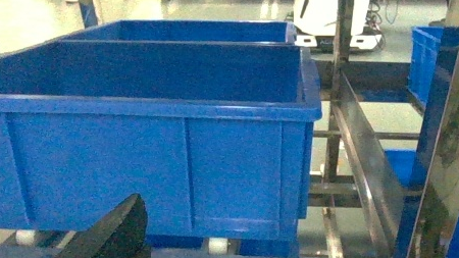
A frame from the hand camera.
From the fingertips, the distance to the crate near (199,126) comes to 33.8 centimetres.
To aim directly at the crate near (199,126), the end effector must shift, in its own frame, down.
